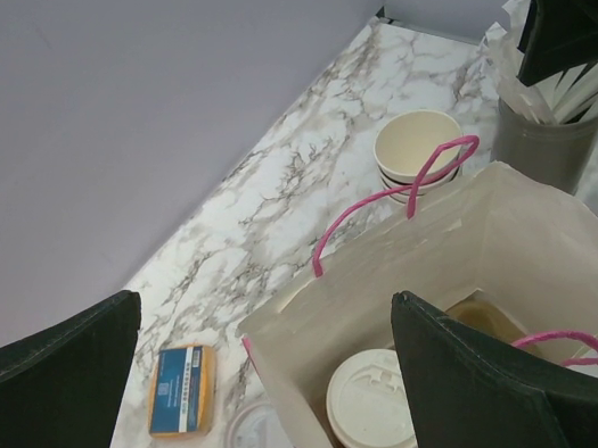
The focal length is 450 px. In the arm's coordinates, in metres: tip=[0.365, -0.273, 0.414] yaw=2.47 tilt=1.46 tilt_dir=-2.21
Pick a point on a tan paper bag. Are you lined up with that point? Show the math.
Tan paper bag: at (497, 233)
Spot straight below the gripper: (364, 437)
Gap right in the picture ≈ 0.127 m
Gap up in the picture ≈ 0.136 m
Picture right, in the arm's axes = (cos(yaw), sin(yaw)) = (cos(2.47), sin(2.47)) = (-0.783, 0.622)
Picture up, in the arm's axes = (-sin(yaw), cos(yaw)) = (-0.622, -0.783)
Move = gap right * picture right + gap up * picture up = 0.127 * (-0.783, 0.622) + 0.136 * (-0.622, -0.783) = (-0.184, -0.027) m
Target = tip + move = (0.365, -0.273) + (-0.184, -0.027) = (0.181, -0.300) m
Length of the move = sqrt((-0.184)^2 + (-0.027)^2) = 0.186 m
Lined up (within 0.02 m)? 0.186 >= 0.02, so no
